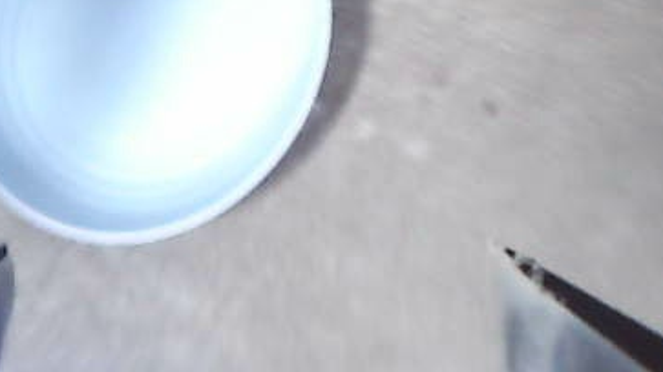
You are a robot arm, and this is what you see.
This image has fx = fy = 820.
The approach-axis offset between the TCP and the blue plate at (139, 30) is 27.9cm.
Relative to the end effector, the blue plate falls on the left.
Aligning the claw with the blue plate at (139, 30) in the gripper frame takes 6.2cm left and 3.9cm down.
